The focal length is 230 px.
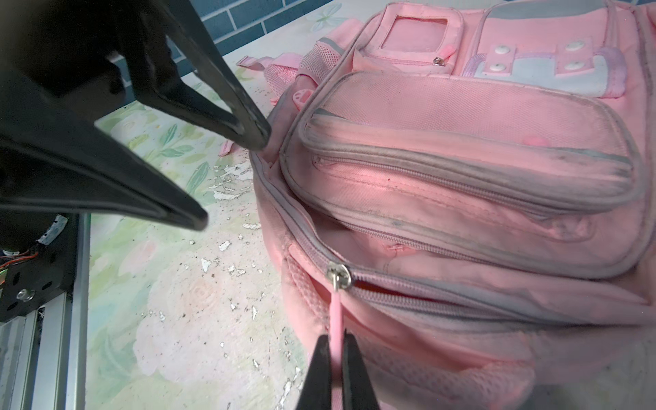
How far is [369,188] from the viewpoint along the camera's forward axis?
0.153 meters

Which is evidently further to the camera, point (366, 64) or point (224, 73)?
point (366, 64)

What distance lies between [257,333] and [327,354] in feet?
0.459

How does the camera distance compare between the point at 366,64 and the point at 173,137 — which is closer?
the point at 366,64

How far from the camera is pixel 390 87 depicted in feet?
0.681

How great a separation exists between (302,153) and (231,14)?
1.707 ft

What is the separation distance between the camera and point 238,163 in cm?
30.5

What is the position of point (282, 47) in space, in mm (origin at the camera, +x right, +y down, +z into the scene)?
(-100, -306, 451)

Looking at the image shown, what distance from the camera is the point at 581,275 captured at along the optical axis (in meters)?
0.113

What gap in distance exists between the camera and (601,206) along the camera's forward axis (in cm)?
11.6

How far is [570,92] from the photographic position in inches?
7.25

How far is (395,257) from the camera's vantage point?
0.446 ft

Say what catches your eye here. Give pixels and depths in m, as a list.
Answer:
- metal slider (338, 275): 0.113 m

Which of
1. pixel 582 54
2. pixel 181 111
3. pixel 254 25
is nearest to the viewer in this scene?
pixel 181 111

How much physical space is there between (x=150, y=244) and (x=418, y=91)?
0.320 meters

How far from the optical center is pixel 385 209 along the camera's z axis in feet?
0.463

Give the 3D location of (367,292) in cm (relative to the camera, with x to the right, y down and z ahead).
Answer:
(1.7, 3.6, 11.3)

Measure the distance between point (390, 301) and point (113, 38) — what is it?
0.164 m
